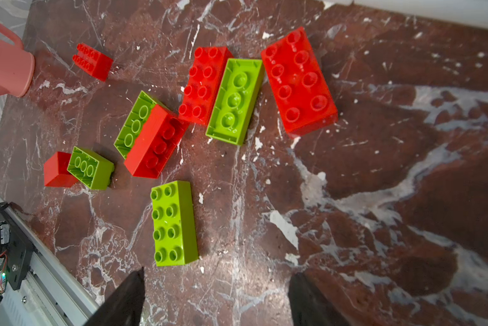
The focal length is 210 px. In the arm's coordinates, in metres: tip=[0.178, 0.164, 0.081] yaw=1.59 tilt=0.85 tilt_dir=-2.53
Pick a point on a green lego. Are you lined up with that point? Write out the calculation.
Green lego: pixel (92, 169)
Spot straight below the gripper: (265, 251)
Error right in the image ≈ -0.195 m
Error up in the image ≈ 0.072 m
Image right, in the arm's axes = (cos(yaw), sin(yaw)) = (cos(1.59), sin(1.59)) = (-0.019, 1.000)
Image up, in the arm's axes = (-sin(yaw), cos(yaw)) = (-1.000, -0.019)
Move = error right · image right + error up · image up = -0.195 · (-0.019, 1.000) + 0.072 · (-1.000, -0.019) = (-0.068, -0.196) m
Goal = tip + move = (0.178, 0.164) + (-0.068, -0.196) = (0.110, -0.032) m
Length of the move = √((-0.068)² + (-0.196)²) = 0.207 m
Lined up (within 0.02 m)? 0.207 ≥ 0.02, so no
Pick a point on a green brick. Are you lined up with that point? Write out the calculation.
Green brick: pixel (243, 74)
Spot straight below the gripper: (265, 251)
Error right in the image ≈ -0.006 m
Error up in the image ≈ 0.128 m
Image right, in the arm's axes = (cos(yaw), sin(yaw)) = (cos(1.59), sin(1.59)) = (-0.019, 1.000)
Image up, in the arm's axes = (-sin(yaw), cos(yaw)) = (-1.000, -0.019)
Move = error right · image right + error up · image up = -0.006 · (-0.019, 1.000) + 0.128 · (-1.000, -0.019) = (-0.128, -0.008) m
Goal = tip + move = (0.178, 0.164) + (-0.128, -0.008) = (0.050, 0.156) m
Length of the move = √((-0.128)² + (-0.008)²) = 0.128 m
Lined up (within 0.02 m)? 0.128 ≥ 0.02, so no
